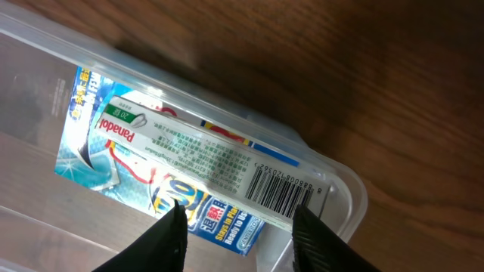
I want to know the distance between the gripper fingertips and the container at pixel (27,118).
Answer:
~229 mm.
